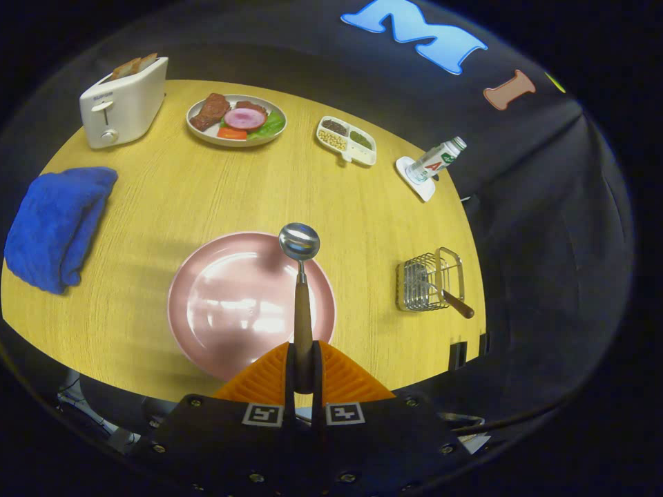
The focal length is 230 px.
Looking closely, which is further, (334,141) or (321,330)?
(334,141)

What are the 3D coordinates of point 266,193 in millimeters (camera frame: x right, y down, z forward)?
(-98, -98, 329)

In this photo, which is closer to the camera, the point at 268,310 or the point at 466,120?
the point at 268,310

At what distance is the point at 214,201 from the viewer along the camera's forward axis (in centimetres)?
28.1

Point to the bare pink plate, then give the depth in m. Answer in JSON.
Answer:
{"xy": [217, 304], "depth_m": 0.228}

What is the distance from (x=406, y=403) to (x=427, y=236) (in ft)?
1.62

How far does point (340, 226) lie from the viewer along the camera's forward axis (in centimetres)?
37.6

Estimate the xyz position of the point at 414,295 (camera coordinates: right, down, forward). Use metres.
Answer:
(0.140, 0.088, 0.357)

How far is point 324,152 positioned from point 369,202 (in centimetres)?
15.6

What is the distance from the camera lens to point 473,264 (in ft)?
1.97

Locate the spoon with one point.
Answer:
(301,276)

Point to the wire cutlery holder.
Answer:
[429, 280]

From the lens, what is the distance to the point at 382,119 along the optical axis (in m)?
0.61

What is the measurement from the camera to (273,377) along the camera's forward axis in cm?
8.8

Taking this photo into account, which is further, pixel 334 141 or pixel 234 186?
pixel 334 141

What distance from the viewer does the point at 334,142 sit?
455 millimetres

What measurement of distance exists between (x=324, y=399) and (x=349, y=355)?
0.24m

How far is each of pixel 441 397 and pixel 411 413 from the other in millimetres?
1215

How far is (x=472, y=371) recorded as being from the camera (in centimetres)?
73.0

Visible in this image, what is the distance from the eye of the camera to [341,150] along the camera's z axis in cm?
45.0
